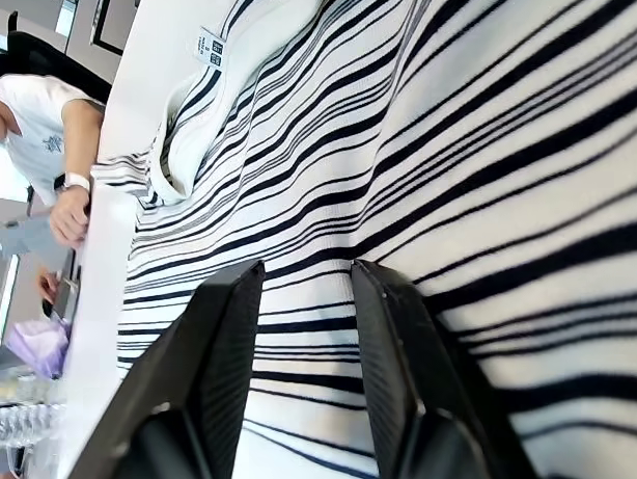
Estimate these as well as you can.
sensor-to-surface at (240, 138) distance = 194 mm
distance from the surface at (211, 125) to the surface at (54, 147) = 984 mm
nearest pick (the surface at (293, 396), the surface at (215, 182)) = The surface at (293, 396)
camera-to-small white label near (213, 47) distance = 217 mm
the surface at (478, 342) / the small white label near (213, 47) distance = 236 mm
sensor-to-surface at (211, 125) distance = 230 mm
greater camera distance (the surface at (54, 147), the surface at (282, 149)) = The surface at (54, 147)
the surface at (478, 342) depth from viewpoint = 71 mm
